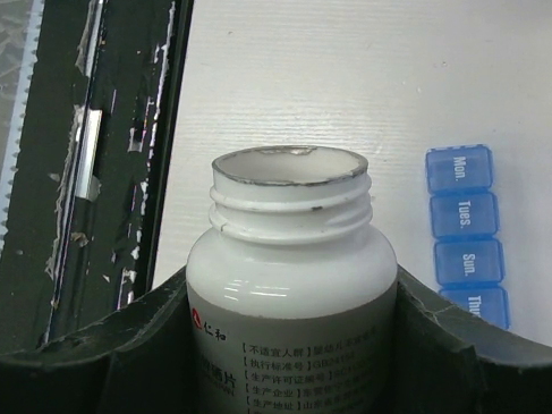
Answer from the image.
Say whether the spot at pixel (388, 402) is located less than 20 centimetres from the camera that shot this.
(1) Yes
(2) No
1
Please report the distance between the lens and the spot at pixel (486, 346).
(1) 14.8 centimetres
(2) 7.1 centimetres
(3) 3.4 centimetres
2
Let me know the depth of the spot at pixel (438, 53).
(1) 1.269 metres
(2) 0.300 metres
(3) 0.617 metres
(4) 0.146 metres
2
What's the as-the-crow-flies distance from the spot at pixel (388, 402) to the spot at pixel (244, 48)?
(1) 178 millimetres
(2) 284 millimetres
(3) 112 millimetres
2
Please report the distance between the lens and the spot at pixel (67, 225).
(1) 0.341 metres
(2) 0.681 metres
1
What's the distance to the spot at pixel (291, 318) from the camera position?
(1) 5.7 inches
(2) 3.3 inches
2
